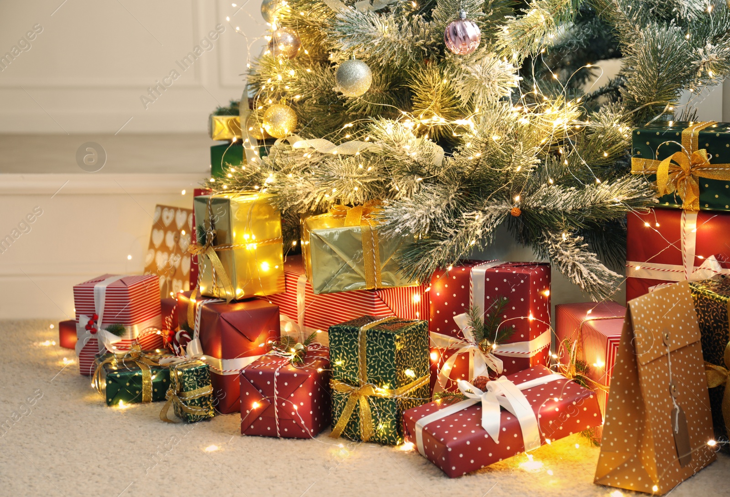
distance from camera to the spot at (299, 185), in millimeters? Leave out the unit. 1500
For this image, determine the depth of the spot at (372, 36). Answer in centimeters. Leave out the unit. 144.8
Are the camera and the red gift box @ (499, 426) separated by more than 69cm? yes
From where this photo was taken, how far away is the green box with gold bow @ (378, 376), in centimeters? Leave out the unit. 137.0
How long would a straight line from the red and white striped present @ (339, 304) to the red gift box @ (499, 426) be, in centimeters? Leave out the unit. 36.0
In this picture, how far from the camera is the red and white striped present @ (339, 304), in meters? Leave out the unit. 1.533
